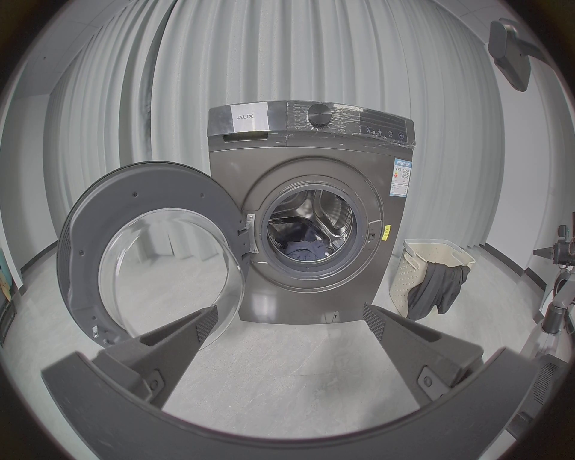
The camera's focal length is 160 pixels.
Prompt: I need to know: is the spot at pixel <145, 251> nearer the camera than the floor at <281, 371> is?
(A) No
(B) Yes
Response: A

Prompt: I need to know: is the spot at pixel <327, 290> nearer the camera than the spot at pixel <331, 218> is?
(A) Yes
(B) No
Response: A

Prompt: I need to know: is the spot at pixel <245, 253> nearer the camera than the spot at pixel <172, 213> is?
(A) Yes
(B) No
Response: B

Prompt: Tell me the distance from the viewpoint to the spot at pixel <414, 203>.
(A) 208 cm
(B) 43 cm
(C) 95 cm
Response: C

Prompt: In this picture, how far from the camera is the spot at pixel <155, 276>?
(A) 36 cm
(B) 89 cm
(C) 141 cm
(D) 56 cm
Response: B

Prompt: Not the pixel distance, the real one: how far is the floor at <281, 371> from the spot at pixel <331, 218>?
(A) 71 cm
(B) 44 cm
(C) 27 cm
(D) 16 cm
Response: A

